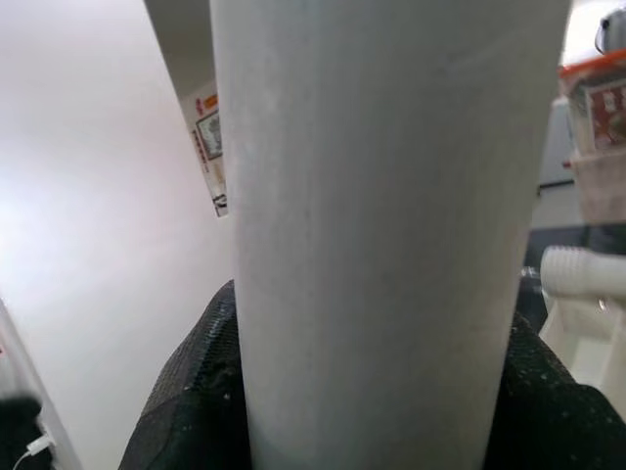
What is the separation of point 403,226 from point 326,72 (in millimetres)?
21

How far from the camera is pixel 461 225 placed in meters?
0.05

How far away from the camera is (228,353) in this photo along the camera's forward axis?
63 mm

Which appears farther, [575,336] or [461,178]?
[575,336]

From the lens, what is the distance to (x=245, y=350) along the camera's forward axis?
0.06 m

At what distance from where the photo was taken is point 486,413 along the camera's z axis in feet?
0.19

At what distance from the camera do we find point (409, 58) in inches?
1.75

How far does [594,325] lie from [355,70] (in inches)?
16.51

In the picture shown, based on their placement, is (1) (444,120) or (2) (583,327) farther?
(2) (583,327)

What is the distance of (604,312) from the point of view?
1.202 ft

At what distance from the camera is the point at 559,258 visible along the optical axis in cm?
40.3

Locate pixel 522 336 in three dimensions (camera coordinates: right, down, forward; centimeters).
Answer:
(3.6, 1.7, 6.7)

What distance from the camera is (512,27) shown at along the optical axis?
4.5 centimetres

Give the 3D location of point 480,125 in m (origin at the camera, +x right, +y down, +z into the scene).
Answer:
(0.020, -0.013, 0.048)

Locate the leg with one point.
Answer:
[382,245]

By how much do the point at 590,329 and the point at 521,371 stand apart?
381 millimetres
